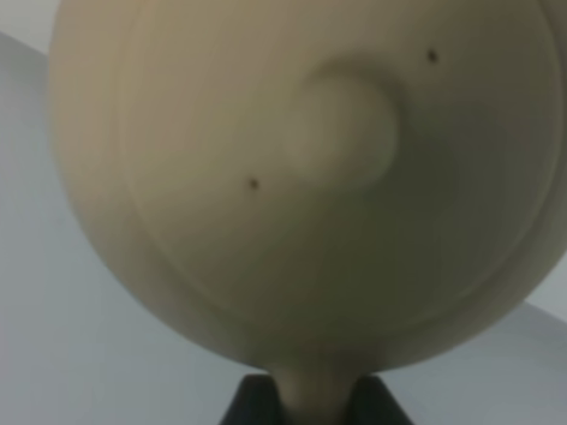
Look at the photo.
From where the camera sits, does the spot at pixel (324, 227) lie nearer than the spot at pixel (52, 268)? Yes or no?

yes

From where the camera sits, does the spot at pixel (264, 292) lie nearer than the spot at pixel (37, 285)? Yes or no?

yes

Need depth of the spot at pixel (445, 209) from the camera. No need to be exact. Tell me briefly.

Depth: 9 cm.

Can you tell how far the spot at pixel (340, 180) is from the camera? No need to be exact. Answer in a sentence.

The depth is 9 cm.

